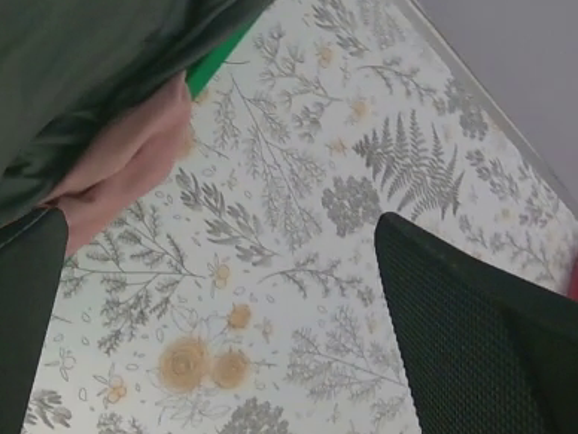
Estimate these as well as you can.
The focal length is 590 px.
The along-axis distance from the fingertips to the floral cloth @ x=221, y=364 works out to 7.5 centimetres.
